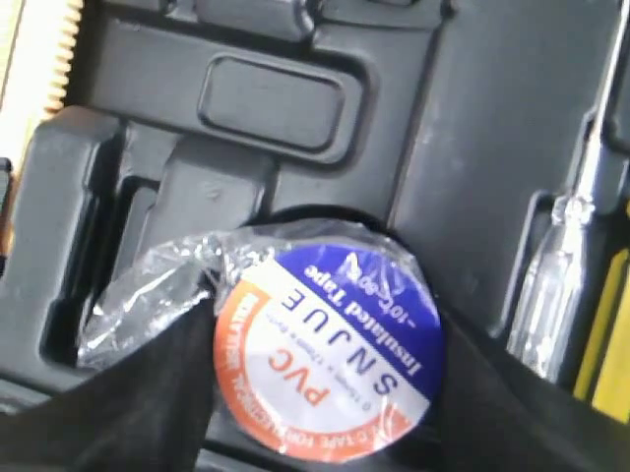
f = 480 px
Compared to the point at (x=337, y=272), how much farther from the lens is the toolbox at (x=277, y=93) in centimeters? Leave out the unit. 3.4
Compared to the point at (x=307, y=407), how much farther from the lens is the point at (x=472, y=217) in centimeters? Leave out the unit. 2.1
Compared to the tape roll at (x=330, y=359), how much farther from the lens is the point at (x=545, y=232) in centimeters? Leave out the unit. 2.1
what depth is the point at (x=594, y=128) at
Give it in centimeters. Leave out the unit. 11.1
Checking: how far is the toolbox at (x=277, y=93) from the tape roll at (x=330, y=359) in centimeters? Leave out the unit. 6.9
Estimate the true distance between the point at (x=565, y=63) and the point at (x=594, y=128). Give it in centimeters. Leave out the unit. 1.6
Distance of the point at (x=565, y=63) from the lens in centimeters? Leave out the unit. 11.2
